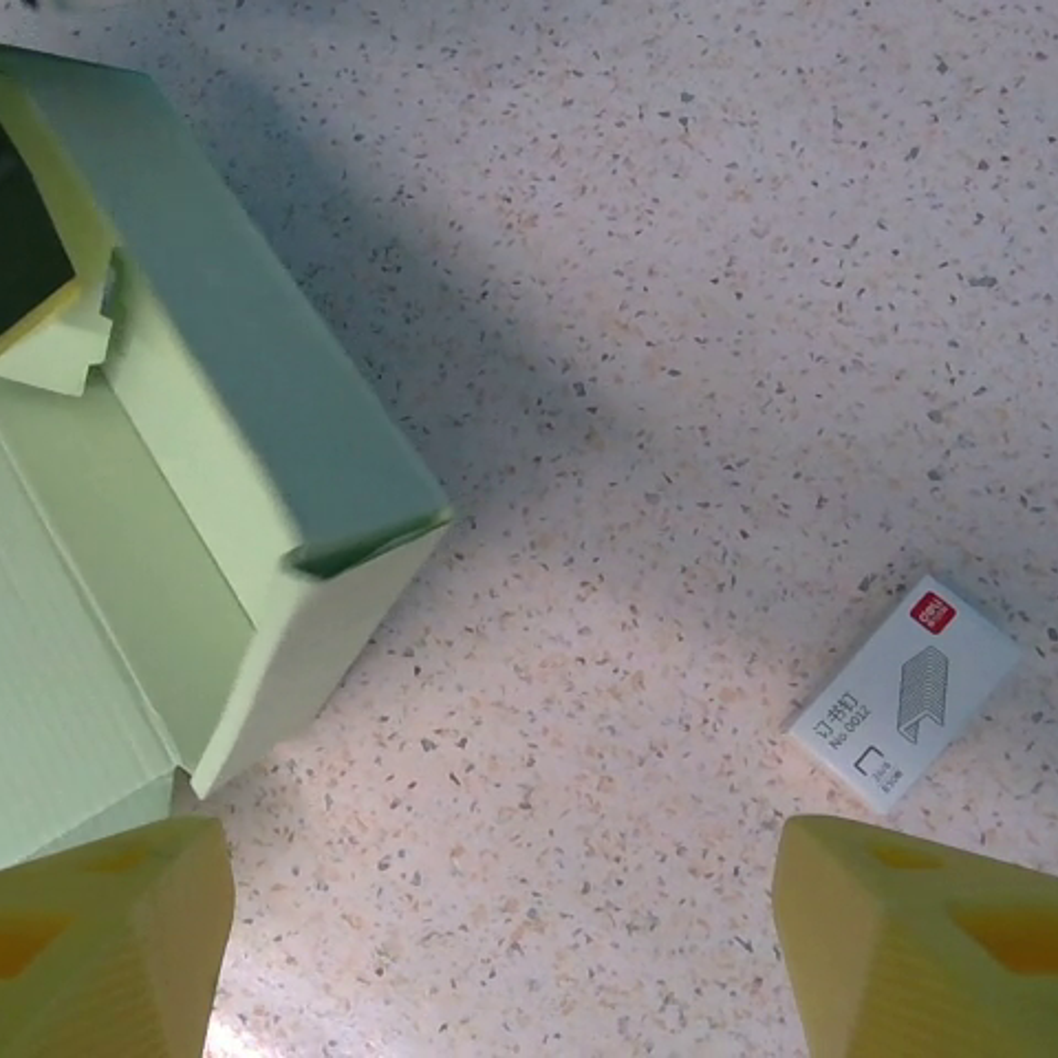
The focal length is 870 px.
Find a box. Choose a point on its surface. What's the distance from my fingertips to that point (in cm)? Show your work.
Where the fingertips would meet: pixel (501, 858), depth ~ 9.3 cm
Box: pixel (918, 682), depth ~ 21.2 cm
Forward = object depth - fingertip depth = 21.2 - 9.3 = 11.9 cm
Right of the fingertips ~ 10.5 cm
Down from the fingertips ~ 0.1 cm
Total distance = sqrt(forward**2 + right**2 + down**2) = sqrt(11.9**2 + 10.5**2 + 0.1**2) = 15.9 cm
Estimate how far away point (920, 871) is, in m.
0.075
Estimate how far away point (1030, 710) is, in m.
0.221
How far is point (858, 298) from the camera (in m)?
0.254
